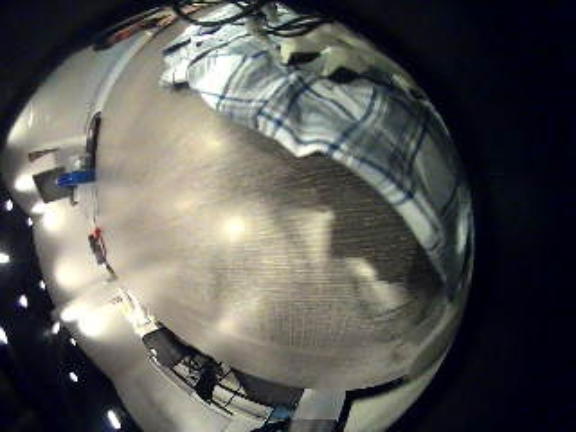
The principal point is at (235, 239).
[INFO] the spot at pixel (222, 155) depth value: 0.08 m
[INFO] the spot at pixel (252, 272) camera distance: 0.09 m
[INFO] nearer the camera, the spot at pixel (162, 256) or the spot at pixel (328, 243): the spot at pixel (328, 243)
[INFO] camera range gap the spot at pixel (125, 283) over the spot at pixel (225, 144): 0.36 m
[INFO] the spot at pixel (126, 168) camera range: 0.16 m
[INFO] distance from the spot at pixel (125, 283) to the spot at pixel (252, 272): 0.59 m
